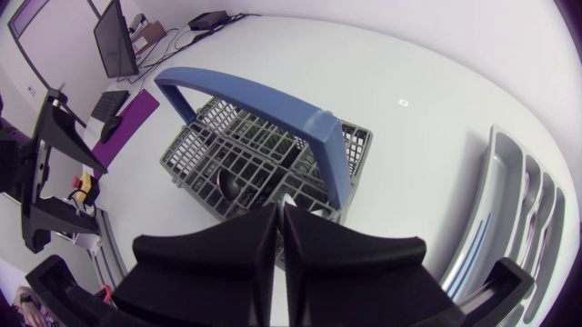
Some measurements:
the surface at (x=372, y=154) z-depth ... 30.4 centimeters
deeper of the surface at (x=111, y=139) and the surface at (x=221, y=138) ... the surface at (x=111, y=139)
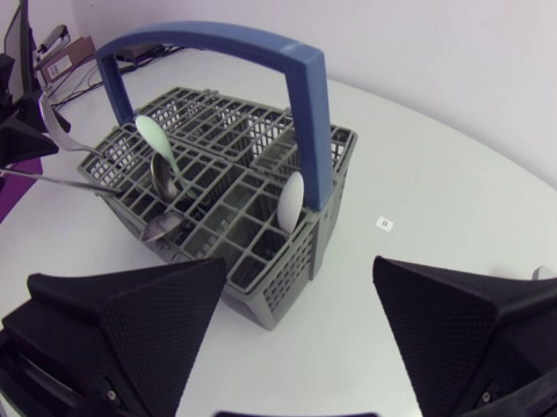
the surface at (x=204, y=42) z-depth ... 10.4 centimeters
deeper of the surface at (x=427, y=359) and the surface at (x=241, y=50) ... the surface at (x=241, y=50)
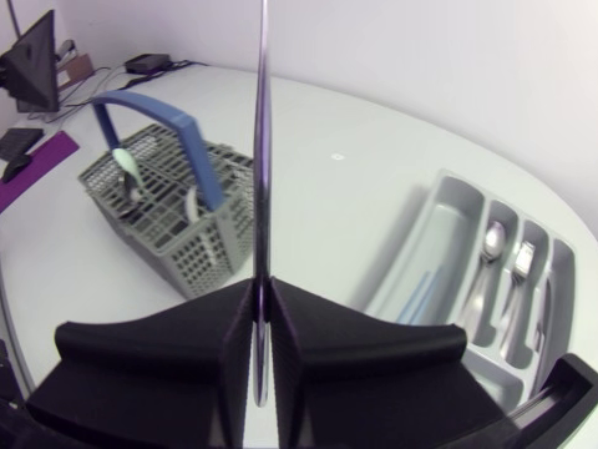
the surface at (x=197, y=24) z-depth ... 77.4 centimeters
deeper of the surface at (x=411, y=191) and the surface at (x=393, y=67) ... the surface at (x=393, y=67)
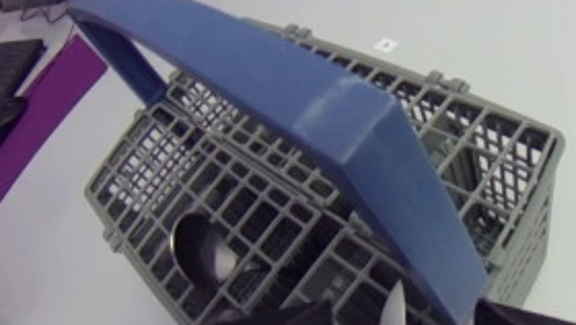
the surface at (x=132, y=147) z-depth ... 26.9 centimeters
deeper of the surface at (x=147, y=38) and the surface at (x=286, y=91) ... the surface at (x=147, y=38)
